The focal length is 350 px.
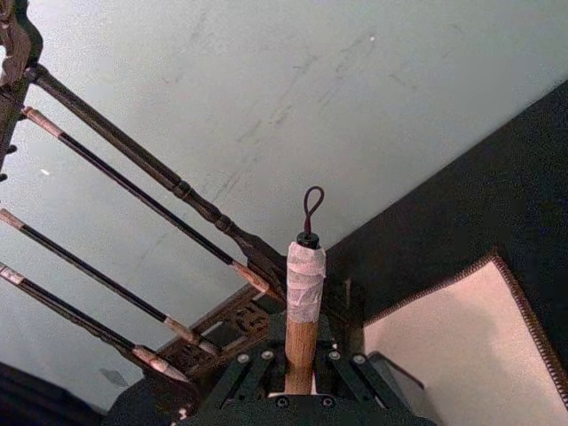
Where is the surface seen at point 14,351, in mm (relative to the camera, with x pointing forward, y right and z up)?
(835, -644, -334)

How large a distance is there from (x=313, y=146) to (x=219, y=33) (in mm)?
153

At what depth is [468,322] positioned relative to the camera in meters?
0.239

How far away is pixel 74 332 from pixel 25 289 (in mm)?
449

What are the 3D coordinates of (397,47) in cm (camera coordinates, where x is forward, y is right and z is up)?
(32.7, 10.9, 15.7)

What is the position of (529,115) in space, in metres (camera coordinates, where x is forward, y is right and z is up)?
(0.322, 0.230, 0.091)

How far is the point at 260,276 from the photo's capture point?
0.956 ft

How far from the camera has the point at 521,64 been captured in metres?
0.318

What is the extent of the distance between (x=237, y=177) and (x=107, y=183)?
19.0 cm

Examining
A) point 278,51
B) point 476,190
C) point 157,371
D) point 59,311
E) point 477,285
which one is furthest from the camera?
point 157,371

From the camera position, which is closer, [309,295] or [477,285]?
[309,295]

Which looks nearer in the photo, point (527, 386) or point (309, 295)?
point (309, 295)

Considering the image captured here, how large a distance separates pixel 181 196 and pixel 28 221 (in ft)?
1.445

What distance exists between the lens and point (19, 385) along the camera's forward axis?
0.877m

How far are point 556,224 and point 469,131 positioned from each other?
15.6 cm

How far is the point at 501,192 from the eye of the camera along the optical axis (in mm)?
292

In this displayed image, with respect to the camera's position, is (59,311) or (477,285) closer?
(477,285)

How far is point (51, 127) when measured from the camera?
0.238m

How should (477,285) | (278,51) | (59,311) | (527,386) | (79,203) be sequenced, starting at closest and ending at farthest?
(527,386) < (477,285) < (278,51) < (59,311) < (79,203)

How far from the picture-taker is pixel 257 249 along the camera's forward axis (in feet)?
0.916

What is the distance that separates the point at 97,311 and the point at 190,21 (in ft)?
1.882

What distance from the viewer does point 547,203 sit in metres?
0.251

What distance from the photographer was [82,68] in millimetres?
391
